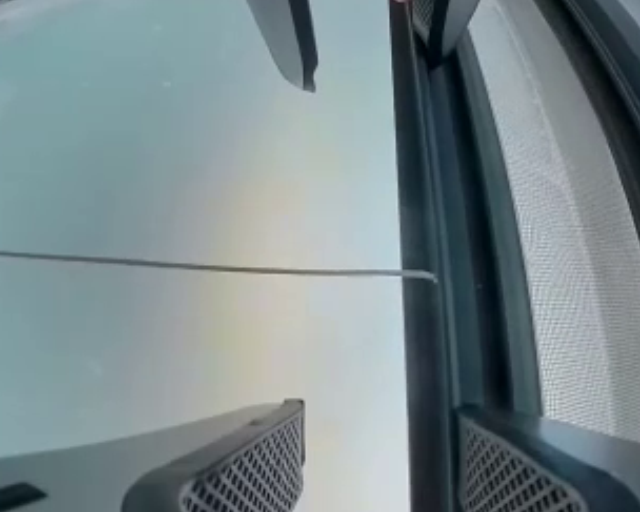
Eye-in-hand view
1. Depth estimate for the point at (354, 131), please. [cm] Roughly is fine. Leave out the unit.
23
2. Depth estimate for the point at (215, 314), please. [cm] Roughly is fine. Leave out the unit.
18
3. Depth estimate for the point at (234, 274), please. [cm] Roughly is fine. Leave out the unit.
19
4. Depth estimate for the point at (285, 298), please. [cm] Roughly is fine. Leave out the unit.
19
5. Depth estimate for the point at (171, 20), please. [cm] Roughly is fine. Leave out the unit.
27
